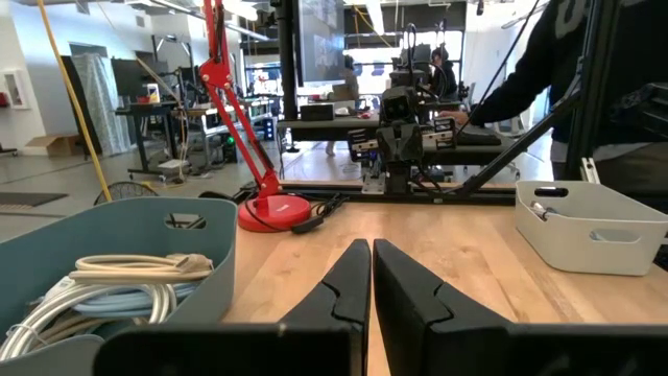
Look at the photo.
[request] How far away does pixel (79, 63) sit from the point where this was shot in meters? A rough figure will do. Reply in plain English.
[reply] Seen from the camera, pixel (79, 63) lies at a depth of 4.08 meters.
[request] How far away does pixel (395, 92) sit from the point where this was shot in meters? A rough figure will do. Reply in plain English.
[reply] Seen from the camera, pixel (395, 92) lies at a depth of 0.57 meters.
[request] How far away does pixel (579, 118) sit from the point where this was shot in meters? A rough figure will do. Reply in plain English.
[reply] Seen from the camera, pixel (579, 118) lies at a depth of 0.66 meters.
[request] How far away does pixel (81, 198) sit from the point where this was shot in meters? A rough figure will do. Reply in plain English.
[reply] Seen from the camera, pixel (81, 198) lies at a depth of 3.17 meters.
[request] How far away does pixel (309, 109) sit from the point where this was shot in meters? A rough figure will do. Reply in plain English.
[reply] Seen from the camera, pixel (309, 109) lies at a depth of 1.14 meters.
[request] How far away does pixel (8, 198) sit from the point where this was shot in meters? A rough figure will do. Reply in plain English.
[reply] Seen from the camera, pixel (8, 198) lies at a depth of 3.21 meters.
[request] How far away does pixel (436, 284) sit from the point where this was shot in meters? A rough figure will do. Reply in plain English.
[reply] Relative to the camera, pixel (436, 284) sits at a depth of 0.07 meters.
